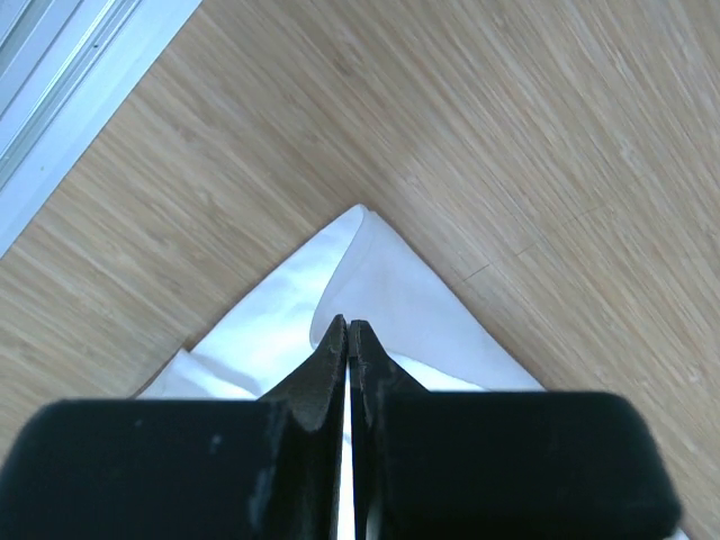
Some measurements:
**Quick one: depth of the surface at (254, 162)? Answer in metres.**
0.210 m

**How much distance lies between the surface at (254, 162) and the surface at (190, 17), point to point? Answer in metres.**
0.064 m

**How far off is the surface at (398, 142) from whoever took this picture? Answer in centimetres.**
20.8 cm

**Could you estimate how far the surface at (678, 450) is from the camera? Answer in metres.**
0.298 m

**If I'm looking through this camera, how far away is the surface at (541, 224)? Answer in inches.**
8.9 in

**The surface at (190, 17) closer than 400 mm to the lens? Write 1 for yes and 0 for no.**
1

